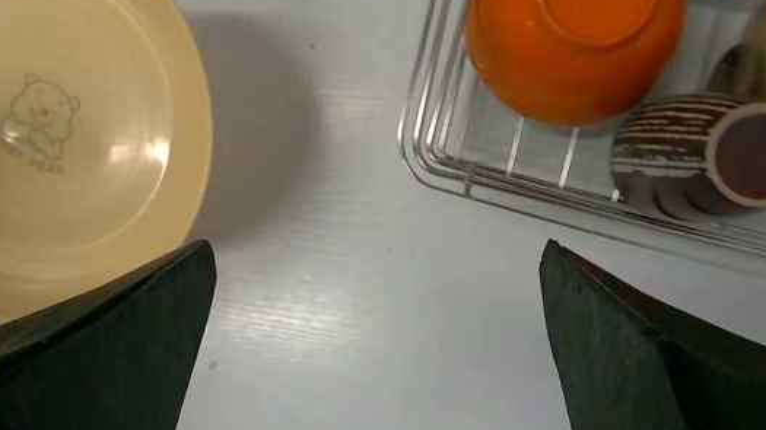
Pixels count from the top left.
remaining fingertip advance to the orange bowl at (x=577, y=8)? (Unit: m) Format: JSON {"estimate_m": 0.150}
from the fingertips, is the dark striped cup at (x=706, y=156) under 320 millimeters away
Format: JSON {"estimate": true}
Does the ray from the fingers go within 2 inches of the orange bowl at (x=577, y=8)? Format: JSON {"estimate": false}
